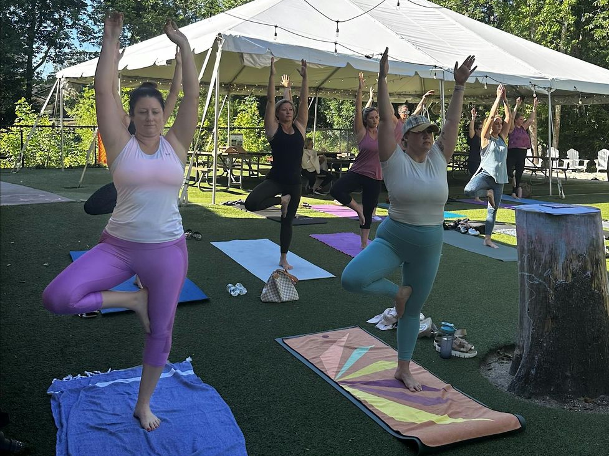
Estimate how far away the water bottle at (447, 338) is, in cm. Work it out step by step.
Edges: (448, 322), (443, 358)
Real size ≈ 25.8 cm
Apparent size = √((448 − 443)² + (358 − 322)²) = 36 px
Focal length ≈ 600 px
Depth = focal length × real size / apparent size = 600 × 25.8 / 36 = 430.0 cm
